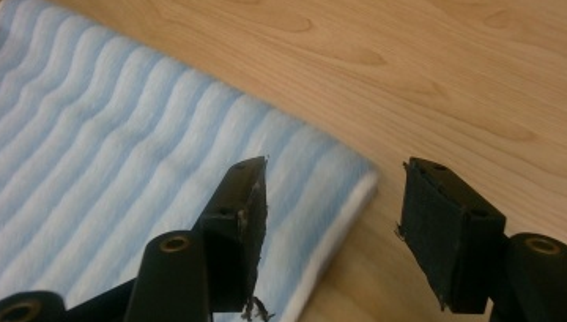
Question: how far away is the point at (492,48) from the point at (90,157)
[cm] Round it.
Answer: 23 cm.

Question: How far does the camera sit from the point at (90,157) (cm)? Round it.
Answer: 20 cm.

Question: What's the camera depth reading for the point at (492,48) (cm)? Round it.
Answer: 18 cm.

Question: How far does the point at (375,44) lie from the point of view of this shot (cm)? Round it.
Answer: 19 cm.

